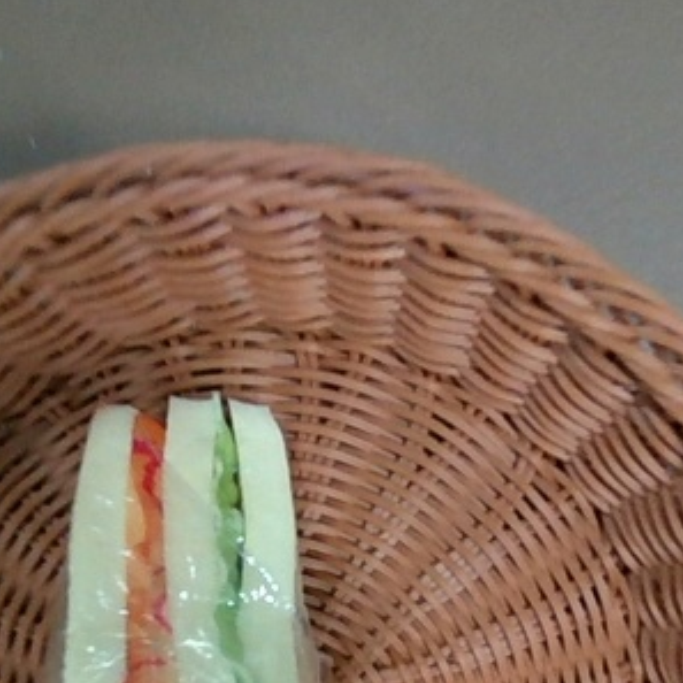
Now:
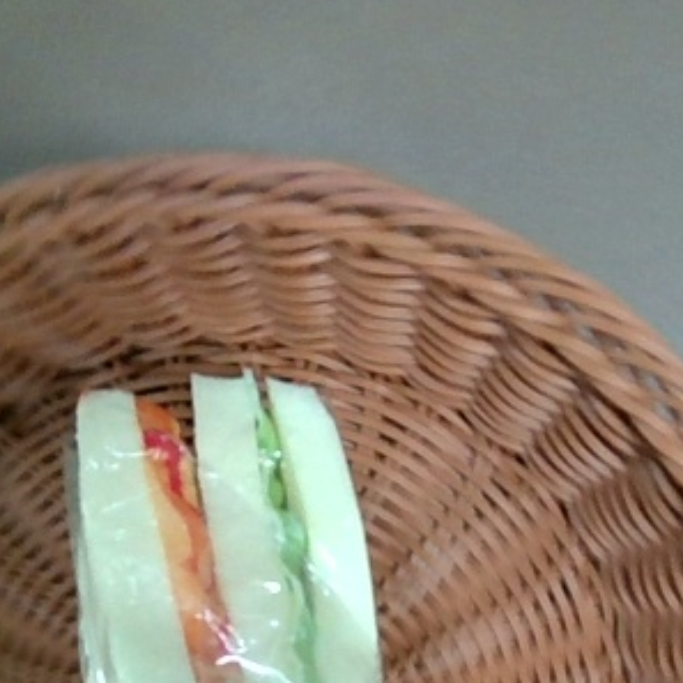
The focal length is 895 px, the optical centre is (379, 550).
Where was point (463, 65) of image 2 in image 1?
[533, 80]
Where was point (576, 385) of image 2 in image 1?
[632, 395]
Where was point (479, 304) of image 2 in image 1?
[548, 309]
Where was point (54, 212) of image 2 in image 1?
[142, 184]
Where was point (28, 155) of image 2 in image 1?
[98, 127]
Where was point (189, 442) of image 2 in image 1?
moved
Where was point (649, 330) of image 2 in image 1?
out of view
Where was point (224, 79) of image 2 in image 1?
[299, 71]
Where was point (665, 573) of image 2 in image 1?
out of view
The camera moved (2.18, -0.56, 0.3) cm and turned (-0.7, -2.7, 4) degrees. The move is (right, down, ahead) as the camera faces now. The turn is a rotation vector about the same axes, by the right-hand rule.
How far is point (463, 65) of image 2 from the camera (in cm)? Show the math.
In image 1: (533, 80)
Lens distortion: small
Without the rotation = (533, 80) rotated by (0.7, 2.7, -4) degrees = (544, 51)
Parallax in x = 544 − 463 = 81 px
Pixels from centre = 544 − 379 = 165 px
Depth = (focal length × move right − pixels from centre × move ahead) ÷ parallax = (895 × 2.18 − 165 × 0.3) ÷ 81 = (1951.1 − 49.5) ÷ 81 = 1901.6 ÷ 81 = 23.5 cm
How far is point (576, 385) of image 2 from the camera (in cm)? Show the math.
In image 1: (632, 395)
Lens distortion: small
Without the rotation = (632, 395) rotated by (0.7, 2.7, -4) degrees = (667, 362)
Parallax in x = 667 − 576 = 91 px
Pixels from centre = 667 − 379 = 288 px
Depth = (focal length × move right − pixels from centre × move ahead) ÷ parallax = (895 × 2.18 − 288 × 0.3) ÷ 91 = (1951.1 − 86.4) ÷ 91 = 1864.7 ÷ 91 = 20.5 cm
